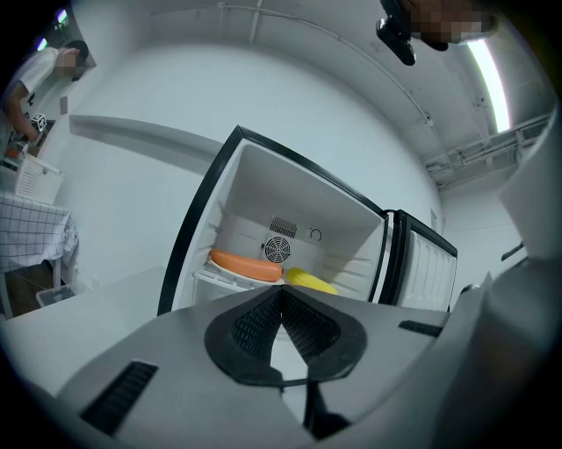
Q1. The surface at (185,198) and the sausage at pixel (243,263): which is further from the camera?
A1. the surface at (185,198)

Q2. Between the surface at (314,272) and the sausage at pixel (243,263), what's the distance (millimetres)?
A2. 275 millimetres

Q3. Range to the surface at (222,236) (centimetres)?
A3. 35.4 centimetres

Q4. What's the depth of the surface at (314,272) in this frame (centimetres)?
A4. 43.8 centimetres

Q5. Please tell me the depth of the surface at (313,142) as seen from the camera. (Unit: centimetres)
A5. 76.0 centimetres

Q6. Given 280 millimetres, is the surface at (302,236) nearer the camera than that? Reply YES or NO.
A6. NO

